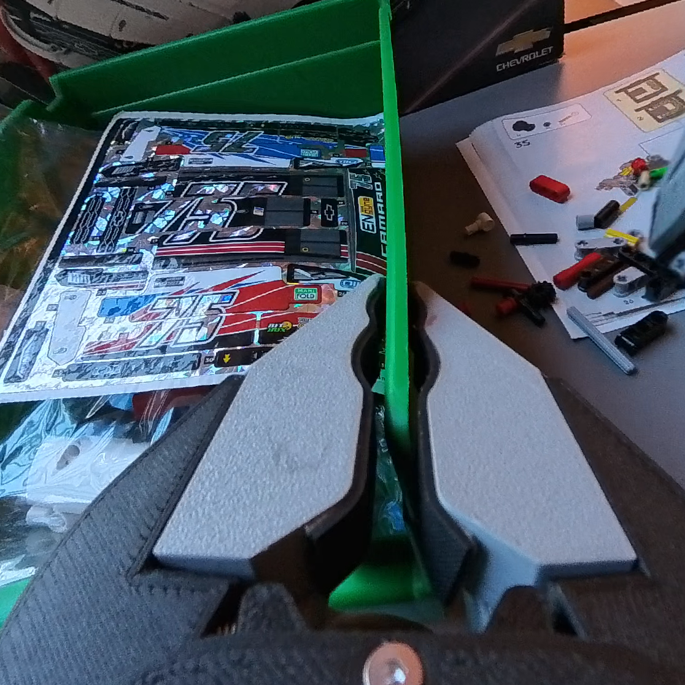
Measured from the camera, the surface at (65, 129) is 11.5 inches away.
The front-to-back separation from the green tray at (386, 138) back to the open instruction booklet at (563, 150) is 4.9 inches.
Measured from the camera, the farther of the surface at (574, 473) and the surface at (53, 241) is the surface at (53, 241).
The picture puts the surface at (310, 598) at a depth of 2.9 inches.
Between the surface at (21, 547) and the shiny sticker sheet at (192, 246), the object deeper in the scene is the shiny sticker sheet at (192, 246).
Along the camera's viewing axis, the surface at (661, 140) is 10.6 inches out.
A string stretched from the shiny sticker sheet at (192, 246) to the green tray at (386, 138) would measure 4.3 inches.
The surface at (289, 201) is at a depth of 9.8 inches.
